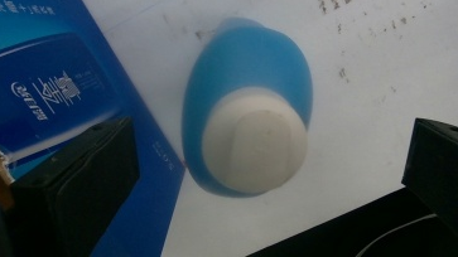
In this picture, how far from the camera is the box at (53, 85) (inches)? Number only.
6.0
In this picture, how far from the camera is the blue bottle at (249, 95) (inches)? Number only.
3.3
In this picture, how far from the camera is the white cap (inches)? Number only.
2.9
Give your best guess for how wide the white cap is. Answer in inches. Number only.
1.2
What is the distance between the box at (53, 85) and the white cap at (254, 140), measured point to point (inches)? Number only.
5.4
